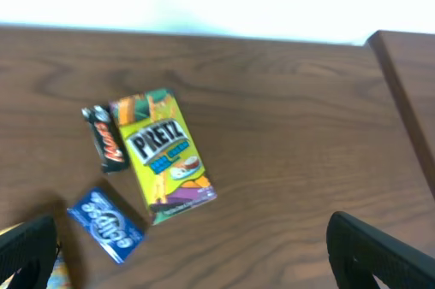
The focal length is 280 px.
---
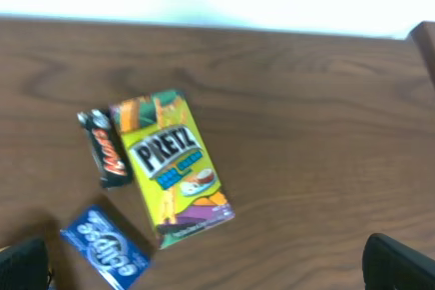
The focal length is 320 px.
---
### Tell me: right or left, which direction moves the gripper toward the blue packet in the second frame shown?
Left

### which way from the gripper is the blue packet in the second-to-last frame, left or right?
Left

